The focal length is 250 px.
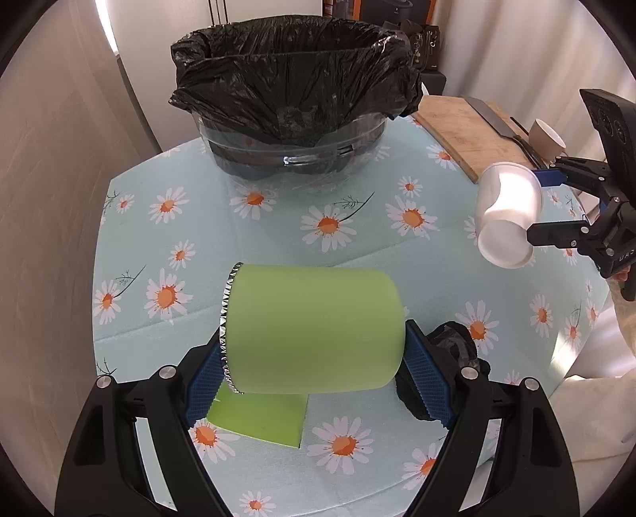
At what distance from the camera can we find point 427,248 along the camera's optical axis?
0.265 m

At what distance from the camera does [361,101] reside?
0.166 metres

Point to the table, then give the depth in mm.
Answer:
[278, 239], 269 mm

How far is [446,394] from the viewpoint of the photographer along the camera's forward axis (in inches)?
2.56

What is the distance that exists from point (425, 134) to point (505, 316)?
12.82 inches

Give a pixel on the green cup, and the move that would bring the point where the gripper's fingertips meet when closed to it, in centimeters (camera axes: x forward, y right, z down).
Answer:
(314, 330), offset (-3.1, -0.1, -0.5)

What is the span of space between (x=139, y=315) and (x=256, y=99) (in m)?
0.257

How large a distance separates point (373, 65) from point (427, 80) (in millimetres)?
1007

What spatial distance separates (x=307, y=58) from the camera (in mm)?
125

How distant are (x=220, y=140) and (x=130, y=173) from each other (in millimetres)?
282

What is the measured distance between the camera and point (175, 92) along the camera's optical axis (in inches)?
5.82

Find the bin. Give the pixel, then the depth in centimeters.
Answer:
(294,107), 16.0 centimeters

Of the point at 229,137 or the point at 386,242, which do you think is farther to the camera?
the point at 386,242

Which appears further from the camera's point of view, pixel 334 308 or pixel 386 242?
pixel 386 242

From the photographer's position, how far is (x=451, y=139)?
34.0cm

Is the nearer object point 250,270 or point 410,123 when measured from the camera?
point 250,270

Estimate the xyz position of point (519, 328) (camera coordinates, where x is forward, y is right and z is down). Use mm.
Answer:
(219, 251, 87)

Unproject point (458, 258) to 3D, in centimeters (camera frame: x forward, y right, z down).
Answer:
(26.0, 16.9, 0.0)

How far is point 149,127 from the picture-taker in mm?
1004

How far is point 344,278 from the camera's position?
119 mm
